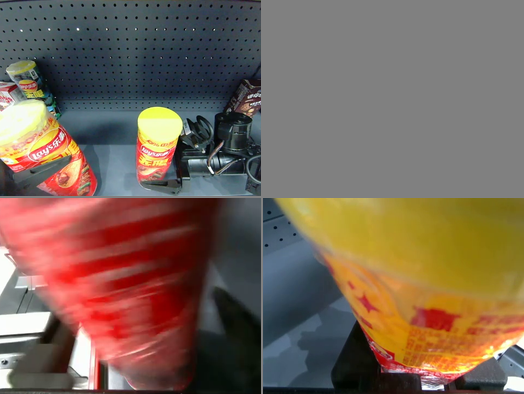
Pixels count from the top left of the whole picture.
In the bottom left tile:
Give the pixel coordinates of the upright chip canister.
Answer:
(123, 279)

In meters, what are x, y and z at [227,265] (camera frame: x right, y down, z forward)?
(0.130, -0.041, 0.231)

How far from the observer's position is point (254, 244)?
0.812 feet

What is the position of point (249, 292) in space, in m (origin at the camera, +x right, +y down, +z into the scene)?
(0.140, -0.005, 0.201)

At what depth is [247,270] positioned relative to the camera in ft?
0.719

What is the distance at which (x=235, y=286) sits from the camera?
0.685 feet

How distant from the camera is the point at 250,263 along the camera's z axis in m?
0.225

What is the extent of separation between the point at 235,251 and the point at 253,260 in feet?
0.095

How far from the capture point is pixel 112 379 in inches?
6.53

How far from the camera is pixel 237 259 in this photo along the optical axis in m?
0.235

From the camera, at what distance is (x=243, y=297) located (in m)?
0.199

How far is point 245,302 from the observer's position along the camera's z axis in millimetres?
195
